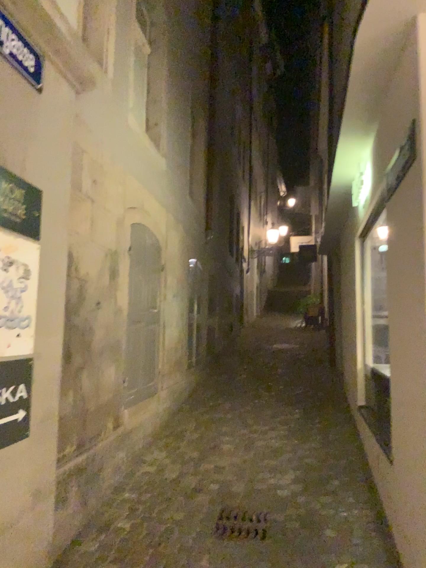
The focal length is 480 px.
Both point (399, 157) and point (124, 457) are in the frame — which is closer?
point (399, 157)

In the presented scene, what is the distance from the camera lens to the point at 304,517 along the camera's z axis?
135 inches

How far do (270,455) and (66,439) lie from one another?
2.24m

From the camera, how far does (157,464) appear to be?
4324mm

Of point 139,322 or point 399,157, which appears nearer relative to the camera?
point 399,157

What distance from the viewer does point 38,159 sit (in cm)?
254

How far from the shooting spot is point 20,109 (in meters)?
2.35

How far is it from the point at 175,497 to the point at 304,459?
4.48 feet

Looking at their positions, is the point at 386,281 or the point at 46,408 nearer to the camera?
the point at 46,408

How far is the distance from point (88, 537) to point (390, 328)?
235cm

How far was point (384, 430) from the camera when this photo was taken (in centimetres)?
363

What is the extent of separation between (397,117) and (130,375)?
128 inches

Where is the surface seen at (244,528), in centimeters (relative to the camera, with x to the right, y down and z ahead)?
(22, 174, 331)

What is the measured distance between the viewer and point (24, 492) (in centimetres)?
245

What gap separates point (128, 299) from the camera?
14.5 feet

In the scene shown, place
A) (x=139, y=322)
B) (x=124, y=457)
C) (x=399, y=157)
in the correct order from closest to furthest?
1. (x=399, y=157)
2. (x=124, y=457)
3. (x=139, y=322)

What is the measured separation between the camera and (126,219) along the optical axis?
172 inches

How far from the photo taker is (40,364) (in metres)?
2.57

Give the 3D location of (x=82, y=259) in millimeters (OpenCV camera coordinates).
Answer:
(-904, -127, 3311)

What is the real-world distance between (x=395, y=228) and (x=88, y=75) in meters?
2.14

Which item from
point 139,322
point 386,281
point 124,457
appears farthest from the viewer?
point 139,322

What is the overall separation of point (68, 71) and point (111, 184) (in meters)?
1.23

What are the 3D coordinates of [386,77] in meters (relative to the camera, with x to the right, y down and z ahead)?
(1.01, -1.17, 2.77)
